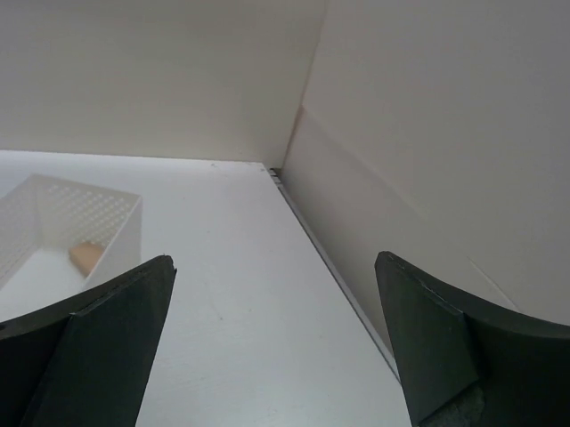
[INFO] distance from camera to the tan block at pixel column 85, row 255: 16.3 in
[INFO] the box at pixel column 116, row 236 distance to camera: 13.5 in
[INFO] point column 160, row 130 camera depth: 25.3 in
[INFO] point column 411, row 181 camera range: 17.0 in
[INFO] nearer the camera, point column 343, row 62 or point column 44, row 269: point column 44, row 269
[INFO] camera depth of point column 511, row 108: 12.7 in
